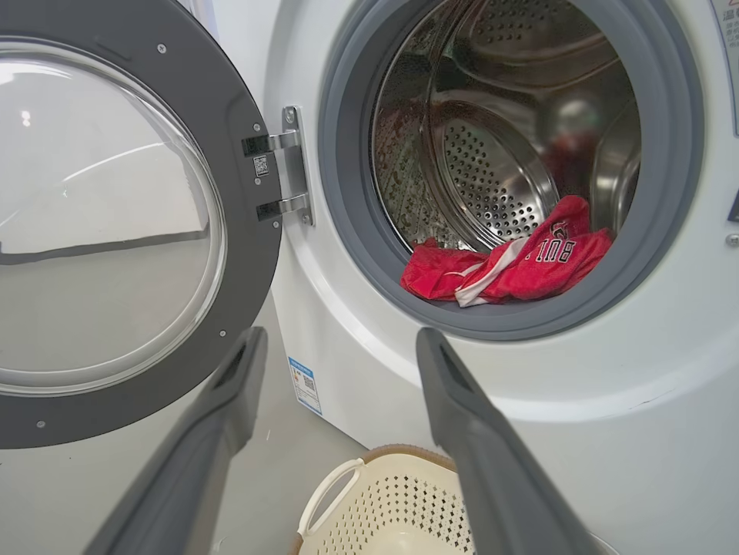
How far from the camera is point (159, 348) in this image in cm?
40.2

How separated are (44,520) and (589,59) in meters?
1.097

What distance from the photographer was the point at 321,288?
52.6cm

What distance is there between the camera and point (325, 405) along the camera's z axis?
0.648 metres

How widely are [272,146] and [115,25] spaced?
17.9 cm

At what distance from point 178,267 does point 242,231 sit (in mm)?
85

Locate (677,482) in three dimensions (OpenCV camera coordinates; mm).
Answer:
(248, 165, 306)

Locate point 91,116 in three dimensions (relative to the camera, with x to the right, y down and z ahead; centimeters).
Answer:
(-24.3, -14.2, 31.3)

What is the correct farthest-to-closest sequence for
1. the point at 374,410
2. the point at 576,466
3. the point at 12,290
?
the point at 374,410 → the point at 576,466 → the point at 12,290

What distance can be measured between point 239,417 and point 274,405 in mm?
728

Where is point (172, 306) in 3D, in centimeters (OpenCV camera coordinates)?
(-22.3, 3.2, 40.6)

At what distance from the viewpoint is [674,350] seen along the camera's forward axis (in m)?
0.290

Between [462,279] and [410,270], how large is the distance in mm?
60

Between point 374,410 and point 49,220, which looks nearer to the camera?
point 49,220

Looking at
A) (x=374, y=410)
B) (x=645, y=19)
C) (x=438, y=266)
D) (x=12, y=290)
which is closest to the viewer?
(x=645, y=19)

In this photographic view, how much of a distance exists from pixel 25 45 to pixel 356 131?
12.30 inches

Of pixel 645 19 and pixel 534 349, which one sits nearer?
pixel 645 19

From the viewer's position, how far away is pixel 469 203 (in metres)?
0.771

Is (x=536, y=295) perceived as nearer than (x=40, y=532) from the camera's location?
Yes

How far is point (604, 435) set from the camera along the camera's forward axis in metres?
0.332

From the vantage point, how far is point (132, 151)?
1.121 ft

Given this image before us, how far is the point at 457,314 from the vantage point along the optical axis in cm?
40.8

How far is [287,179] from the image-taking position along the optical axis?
0.482m
